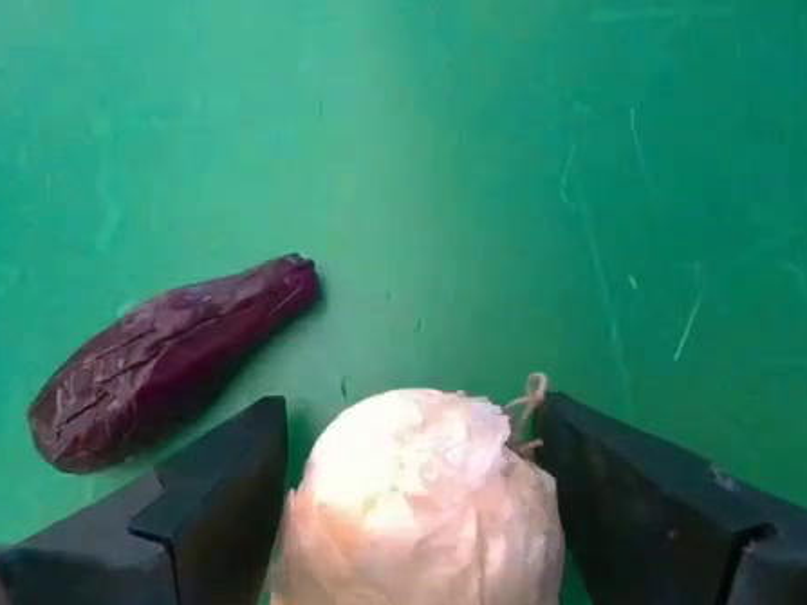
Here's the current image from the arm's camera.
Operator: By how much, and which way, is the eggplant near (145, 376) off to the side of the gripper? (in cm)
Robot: Left 4.7 cm
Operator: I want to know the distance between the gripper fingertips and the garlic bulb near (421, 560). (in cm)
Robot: ~3.4 cm
